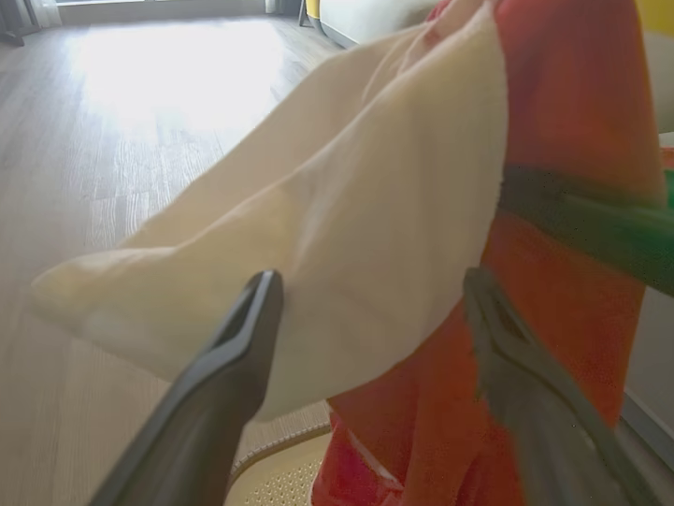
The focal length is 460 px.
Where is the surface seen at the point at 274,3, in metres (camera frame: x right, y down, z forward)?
(-0.463, -1.826, 3.266)

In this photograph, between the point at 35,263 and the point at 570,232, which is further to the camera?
the point at 35,263

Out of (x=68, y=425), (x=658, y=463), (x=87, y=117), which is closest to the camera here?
(x=658, y=463)

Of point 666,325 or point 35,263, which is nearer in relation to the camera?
point 666,325

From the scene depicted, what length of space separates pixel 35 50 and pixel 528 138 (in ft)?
10.259

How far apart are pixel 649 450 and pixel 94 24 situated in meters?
3.589

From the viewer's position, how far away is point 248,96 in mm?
1863

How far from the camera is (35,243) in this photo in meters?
1.091

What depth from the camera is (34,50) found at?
2.492 metres

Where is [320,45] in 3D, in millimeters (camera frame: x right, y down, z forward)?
(-99, -1164, 2499)

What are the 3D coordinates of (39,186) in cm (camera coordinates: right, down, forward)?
(-80.5, -18.3, 130.1)

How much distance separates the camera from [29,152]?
4.840 ft

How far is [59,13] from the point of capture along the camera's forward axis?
294.4 centimetres

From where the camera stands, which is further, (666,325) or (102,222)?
(102,222)

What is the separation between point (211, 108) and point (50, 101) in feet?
2.144

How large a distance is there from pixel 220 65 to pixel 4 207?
1.304 metres

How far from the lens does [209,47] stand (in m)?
2.524

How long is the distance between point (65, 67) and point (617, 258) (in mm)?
2669

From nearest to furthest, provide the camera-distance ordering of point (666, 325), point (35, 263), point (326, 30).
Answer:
point (666, 325), point (35, 263), point (326, 30)

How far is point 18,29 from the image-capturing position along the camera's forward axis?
2.751 metres

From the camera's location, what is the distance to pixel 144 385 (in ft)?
2.522

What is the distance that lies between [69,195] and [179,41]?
1749 millimetres

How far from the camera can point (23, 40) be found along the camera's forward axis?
270.2 cm
